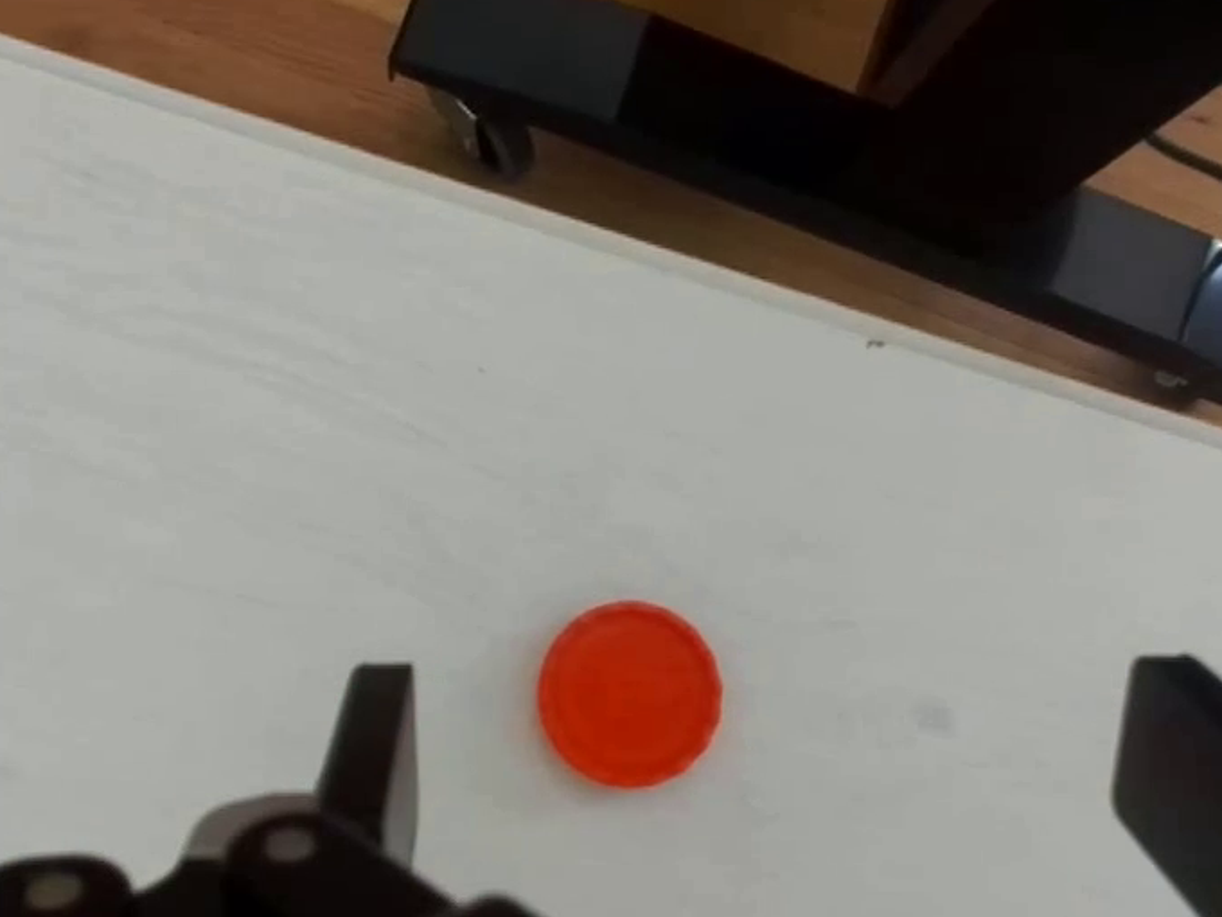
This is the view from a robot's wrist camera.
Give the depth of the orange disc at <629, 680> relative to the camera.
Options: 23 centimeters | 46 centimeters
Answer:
23 centimeters
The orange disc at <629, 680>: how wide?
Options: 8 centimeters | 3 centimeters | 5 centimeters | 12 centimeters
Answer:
3 centimeters
